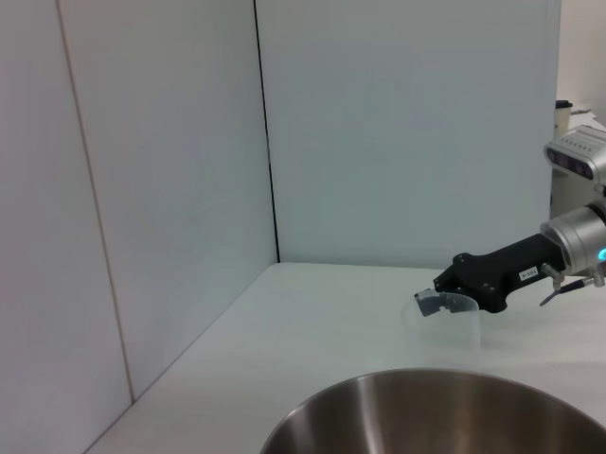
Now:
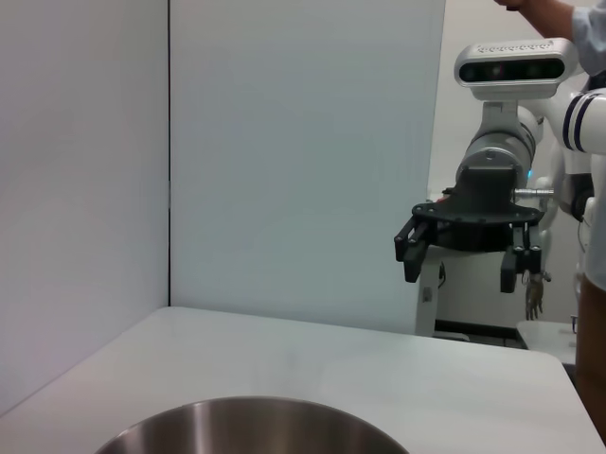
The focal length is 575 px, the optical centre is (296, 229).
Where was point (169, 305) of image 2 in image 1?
[278, 260]
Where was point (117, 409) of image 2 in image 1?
[258, 374]
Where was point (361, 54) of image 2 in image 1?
out of view
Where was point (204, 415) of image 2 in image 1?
[369, 388]
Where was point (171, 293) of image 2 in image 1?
[279, 249]
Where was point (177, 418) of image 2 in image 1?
[342, 393]
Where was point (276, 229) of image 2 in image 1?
[382, 173]
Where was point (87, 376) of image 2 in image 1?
[220, 343]
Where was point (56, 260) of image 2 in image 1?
[177, 233]
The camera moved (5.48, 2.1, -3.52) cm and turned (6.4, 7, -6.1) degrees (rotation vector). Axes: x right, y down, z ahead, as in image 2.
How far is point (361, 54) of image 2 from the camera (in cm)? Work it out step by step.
Match in image 1: out of view, so can't triangulate
Estimated depth ≈ 78.1 cm
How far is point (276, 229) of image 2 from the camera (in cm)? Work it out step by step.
Match in image 1: (382, 173)
Lens distortion: small
With the camera's turn undone = (382, 173) rotated by (-6.4, -7, 6.1) degrees = (313, 243)
Shift in x = 313 − 276 = 37 px
Pixels from centre = 313 − 296 = 17 px
Depth = (focal length × move right − pixels from centre × move ahead) / shift = (575 × 5.48 − 17 × (-3.52)) / 37 = (3151 − (-59.84)) / 37 = 3210.84 / 37 = 86.8 cm
